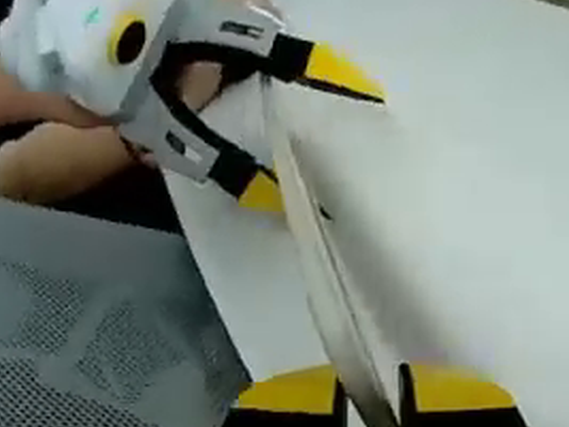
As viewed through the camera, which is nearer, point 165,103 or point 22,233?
point 165,103

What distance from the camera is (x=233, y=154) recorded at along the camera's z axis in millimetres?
244

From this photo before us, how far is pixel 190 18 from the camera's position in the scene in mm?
239

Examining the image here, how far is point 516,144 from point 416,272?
0.078 meters

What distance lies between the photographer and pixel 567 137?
0.172 m

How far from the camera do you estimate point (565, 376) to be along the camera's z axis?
0.436ft

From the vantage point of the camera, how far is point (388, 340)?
0.193 meters

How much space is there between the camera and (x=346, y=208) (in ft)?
0.816

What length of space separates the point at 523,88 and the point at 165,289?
26.9cm

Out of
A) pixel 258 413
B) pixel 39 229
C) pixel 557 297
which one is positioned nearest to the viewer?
pixel 258 413

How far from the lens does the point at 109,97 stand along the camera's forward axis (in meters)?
0.213

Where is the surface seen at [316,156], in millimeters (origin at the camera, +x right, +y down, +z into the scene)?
(20, -36, 287)

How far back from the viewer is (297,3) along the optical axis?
434mm

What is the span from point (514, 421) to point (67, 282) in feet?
0.922

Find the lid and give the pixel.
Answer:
[318,233]

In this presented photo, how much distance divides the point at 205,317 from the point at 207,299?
0.016 m

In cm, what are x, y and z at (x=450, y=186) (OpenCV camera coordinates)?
(8.0, -1.2, 20.7)

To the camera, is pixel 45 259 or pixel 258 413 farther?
pixel 45 259
